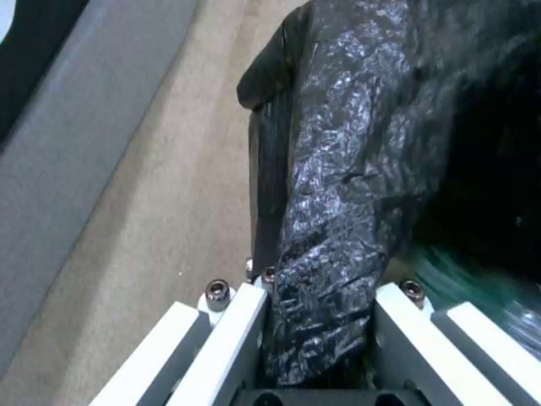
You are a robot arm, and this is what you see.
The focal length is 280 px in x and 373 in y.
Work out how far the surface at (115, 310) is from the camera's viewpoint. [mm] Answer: 437 millimeters.
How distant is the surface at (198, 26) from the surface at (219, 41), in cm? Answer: 7.1 centimeters.
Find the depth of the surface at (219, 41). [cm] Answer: 64.0 centimeters.
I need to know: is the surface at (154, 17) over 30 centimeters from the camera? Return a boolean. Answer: True
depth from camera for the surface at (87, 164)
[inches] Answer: 18.0 inches.
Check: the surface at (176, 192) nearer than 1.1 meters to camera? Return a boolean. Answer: True
